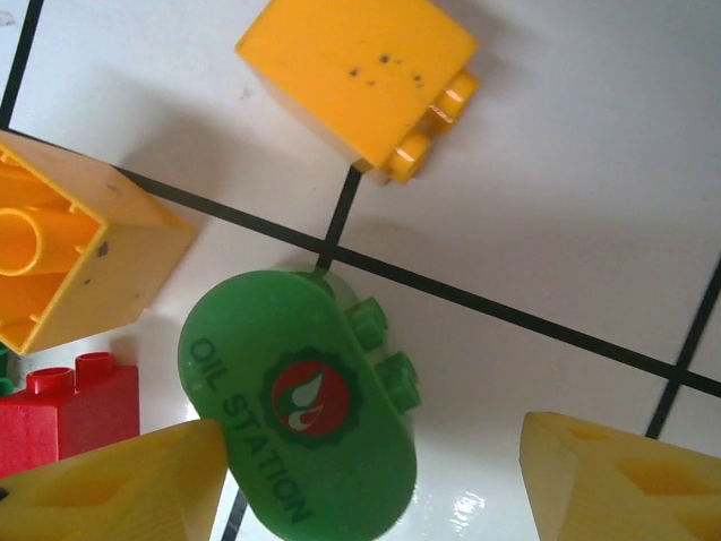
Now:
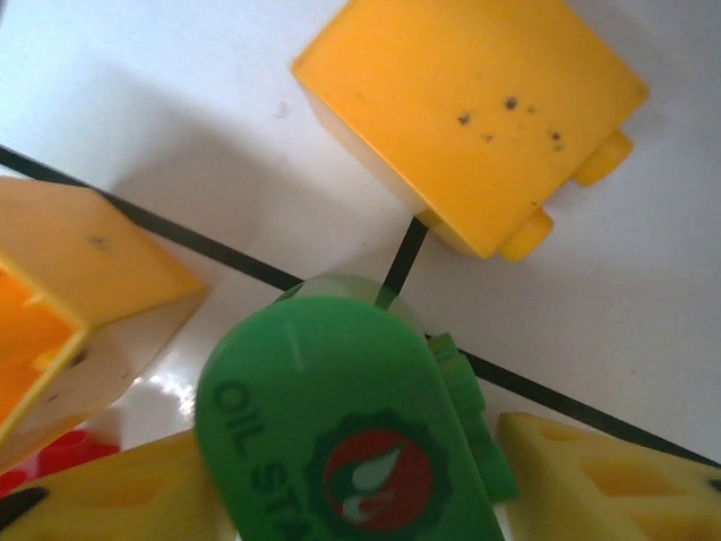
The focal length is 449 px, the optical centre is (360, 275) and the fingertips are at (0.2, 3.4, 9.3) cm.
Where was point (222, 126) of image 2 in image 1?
[201, 110]
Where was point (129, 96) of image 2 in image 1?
[130, 93]
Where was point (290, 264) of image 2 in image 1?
[261, 210]
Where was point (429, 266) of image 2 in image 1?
[363, 199]
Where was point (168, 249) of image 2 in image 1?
[166, 205]
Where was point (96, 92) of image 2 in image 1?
[105, 92]
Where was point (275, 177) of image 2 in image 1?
[245, 145]
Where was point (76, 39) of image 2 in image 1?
[87, 53]
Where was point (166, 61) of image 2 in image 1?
[156, 65]
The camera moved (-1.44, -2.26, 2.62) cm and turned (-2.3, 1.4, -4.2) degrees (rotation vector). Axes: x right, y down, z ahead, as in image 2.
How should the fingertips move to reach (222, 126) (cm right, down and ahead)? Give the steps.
Same point in image 1: (201, 110)
Lens distortion: small
With the camera's turn undone = (201, 110) rotated by (2.3, -1.4, 4.2) degrees = (199, 76)
Shift in y = 76 - 126 = -50 px
Pixels from centre = 76 - 275 = -199 px
Depth = (focal length * move down - pixels from centre * move ahead) / shift = (449 * (-2.26) - (-199) * 2.62) / (-50) = (-1014.74 - (-521.38)) / (-50) = -493.36 / (-50) = 9.9 cm
Right of the camera = (x - centre x) * depth / focal length = (222 - 360) * 9.9 / 449 = -3.0 cm
Down from the camera = (y - centre y) * depth / focal length = (126 - 275) * 9.9 / 449 = -3.3 cm
Offset = (right, down, depth) - fingertips = (-3.0, -3.3, 9.9) - (0.2, 3.4, 9.3) = (-3.2, -6.7, 0.6) cm
Between the fingers? no
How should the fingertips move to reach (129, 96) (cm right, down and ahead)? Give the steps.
Same point in image 1: (130, 93)
Lens distortion: small
With the camera's turn undone = (130, 93) rotated by (2.3, -1.4, 4.2) degrees = (127, 52)
Shift in y = 52 - 96 = -44 px
Pixels from centre = 52 - 275 = -223 px
Depth = (focal length * move down - pixels from centre * move ahead) / shift = (449 * (-2.26) - (-223) * 2.62) / (-44) = (-1014.74 - (-584.26)) / (-44) = -430.48 / (-44) = 9.8 cm
Right of the camera = (x - centre x) * depth / focal length = (129 - 360) * 9.8 / 449 = -5.0 cm
Down from the camera = (y - centre y) * depth / focal length = (96 - 275) * 9.8 / 449 = -3.9 cm
Offset = (right, down, depth) - fingertips = (-5.0, -3.9, 9.8) - (0.2, 3.4, 9.3) = (-5.2, -7.3, 0.5) cm
Between the fingers? no
